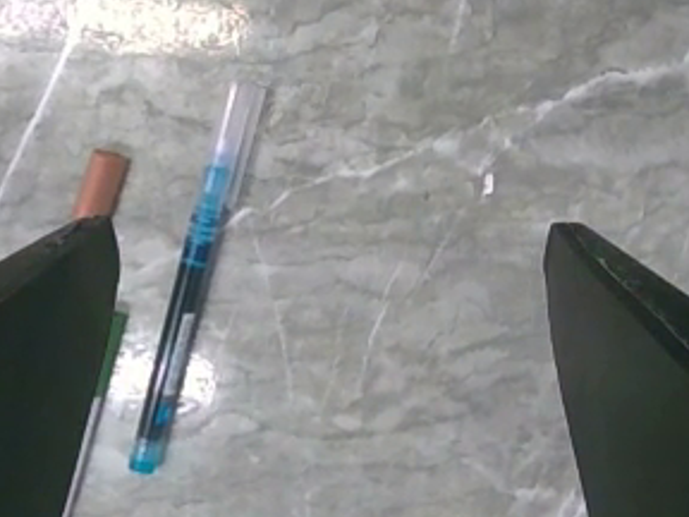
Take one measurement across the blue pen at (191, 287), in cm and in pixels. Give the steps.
Real size ≈ 13.9 cm
Edges: (139, 470), (249, 85)
Size in pixels = sqrt((249 - 139)^2 + (470 - 85)^2) = 400 px
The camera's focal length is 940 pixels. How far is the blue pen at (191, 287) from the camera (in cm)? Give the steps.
Distance = focal length * real size / size in pixels = 940 * 13.9 / 400 = 32.7 cm
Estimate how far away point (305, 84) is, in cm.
32.8
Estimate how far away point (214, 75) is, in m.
0.331
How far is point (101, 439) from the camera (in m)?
0.335
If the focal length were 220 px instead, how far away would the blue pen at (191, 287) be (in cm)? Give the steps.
Distance = focal length * real size / size in pixels = 220 * 13.9 / 400 = 7.6 cm
